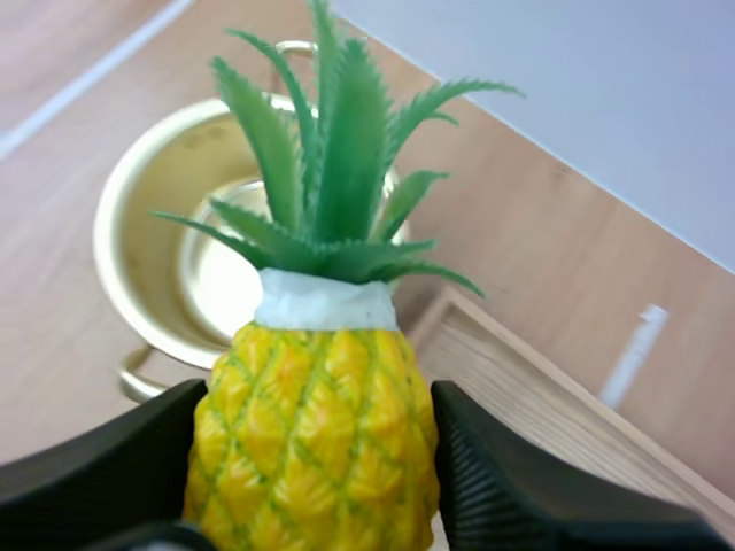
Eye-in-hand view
Please tell me the depth of point (589, 210) as seen from the camera. Measure in meters. Format: JSON
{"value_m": 0.332}
Say which is more distant from the camera: point (327, 312) or point (659, 210). Format: JSON
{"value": "point (659, 210)"}
Looking at this photo, what's the depth of point (307, 31)? Measure in meters. Format: JSON
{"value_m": 0.370}
what is distance of point (438, 350) to the camera
Measure in meters. Format: JSON
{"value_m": 0.286}
What's the depth of point (449, 301) in this frame? Measure in meters. Format: JSON
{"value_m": 0.281}
